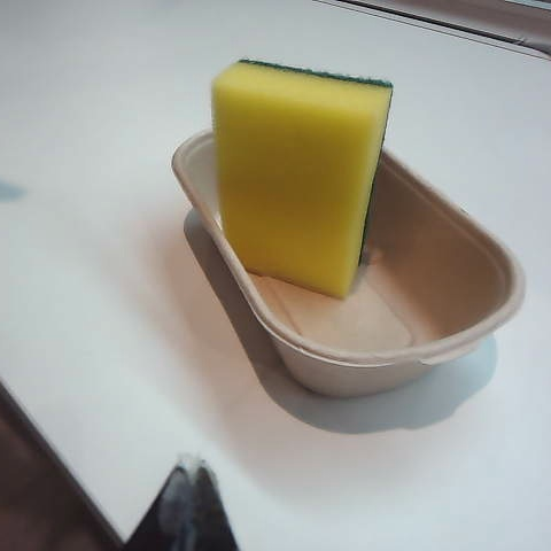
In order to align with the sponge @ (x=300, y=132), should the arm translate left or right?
Right
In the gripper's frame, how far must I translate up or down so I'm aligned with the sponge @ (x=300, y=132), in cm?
Up by 2.1 cm
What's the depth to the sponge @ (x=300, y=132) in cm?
About 21.0 cm
